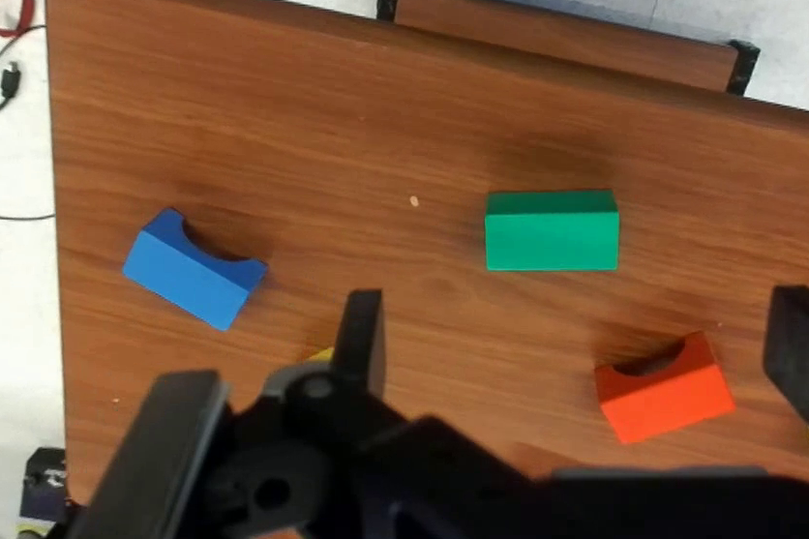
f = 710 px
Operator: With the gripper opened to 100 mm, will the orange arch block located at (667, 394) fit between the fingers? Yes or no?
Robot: Yes
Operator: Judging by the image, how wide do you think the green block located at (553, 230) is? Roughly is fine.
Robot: Around 38 mm
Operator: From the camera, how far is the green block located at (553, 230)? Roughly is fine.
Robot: Around 321 mm
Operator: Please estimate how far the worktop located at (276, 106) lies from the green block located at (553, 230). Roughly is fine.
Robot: Around 148 mm
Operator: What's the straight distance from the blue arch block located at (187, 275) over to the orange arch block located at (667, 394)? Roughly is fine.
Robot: Around 242 mm
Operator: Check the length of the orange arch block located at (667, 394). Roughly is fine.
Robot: Around 61 mm
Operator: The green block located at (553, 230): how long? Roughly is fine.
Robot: Around 60 mm
